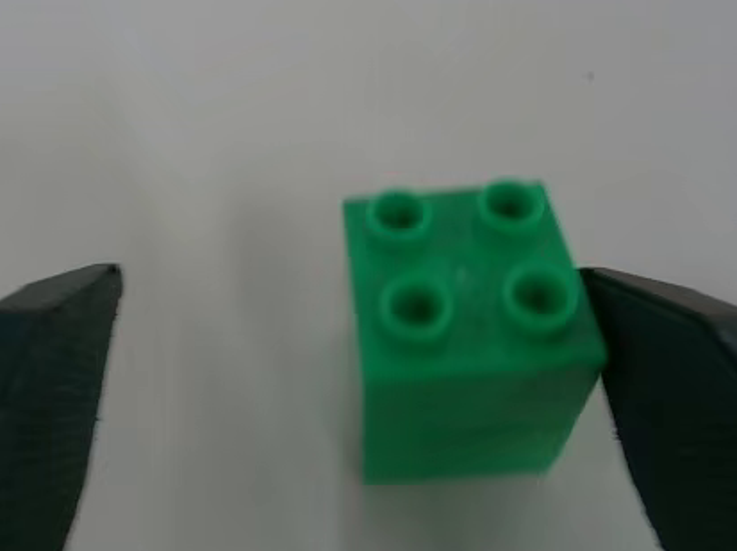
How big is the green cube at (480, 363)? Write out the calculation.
Real size ≈ 4.8 cm
Opposite edges: (467, 189), (489, 475)
Apparent size = √((489 − 467)² + (475 − 189)²) = 287 px
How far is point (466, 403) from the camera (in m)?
0.096
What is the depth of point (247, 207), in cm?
16.6
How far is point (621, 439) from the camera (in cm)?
8.5
